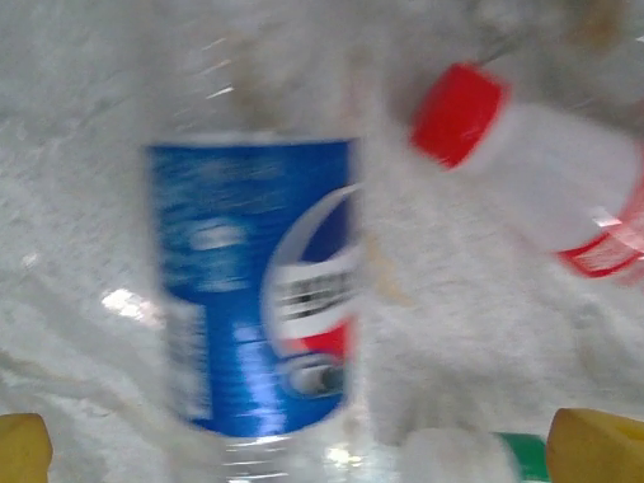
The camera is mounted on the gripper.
Keeping the camera still, which direction would the red-capped bottle at (562, 188) have to move to be centred left-to-right in the image? Answer left or right.
left
To decrease the distance from the red-capped bottle at (562, 188), which vertical direction in the image should the gripper take?
up
